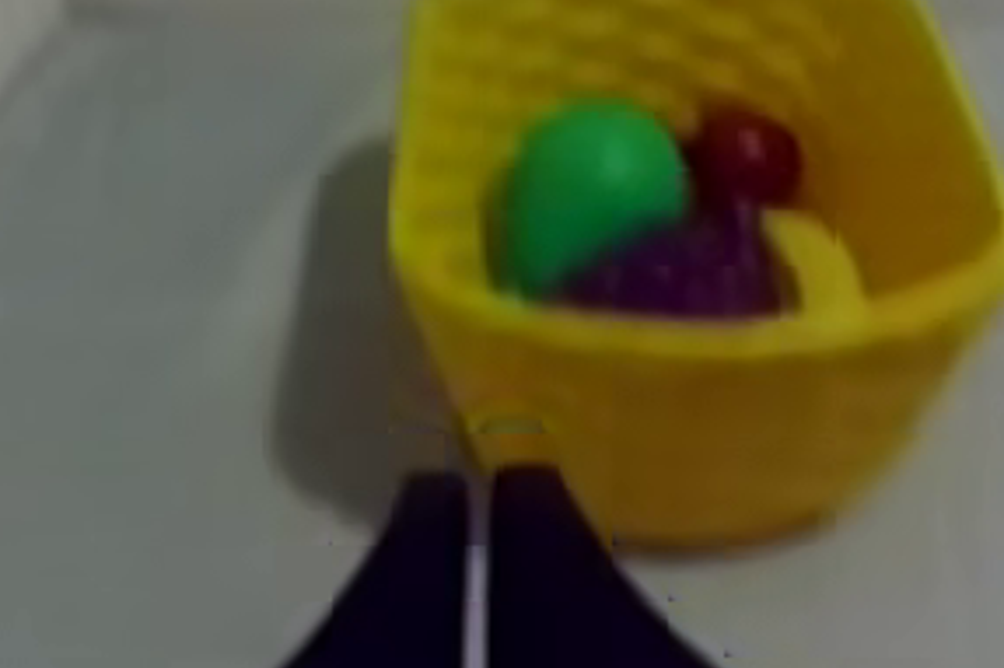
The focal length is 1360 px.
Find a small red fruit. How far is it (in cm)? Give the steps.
Pixel: (743, 152)
Opposite edges: (686, 151), (798, 159)
Size in the image = √((798 - 686)² + (159 - 151)²) = 112 px
Real size ≈ 4.6 cm
Depth = focal length · real size / size in the image = 1360 · 4.6 / 112 = 55.9 cm
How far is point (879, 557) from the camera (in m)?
0.42
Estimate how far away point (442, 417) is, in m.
0.50
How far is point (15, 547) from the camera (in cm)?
46.7
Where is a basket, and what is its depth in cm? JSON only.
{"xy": [718, 424], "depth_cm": 38.3}
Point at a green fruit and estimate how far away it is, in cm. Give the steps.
Pixel: (596, 190)
Opposite edges: (505, 230), (668, 135)
Size in the image = √((668 - 505)² + (230 - 135)²) = 189 px
Real size ≈ 7.2 cm
Depth = focal length · real size / size in the image = 1360 · 7.2 / 189 = 51.8 cm
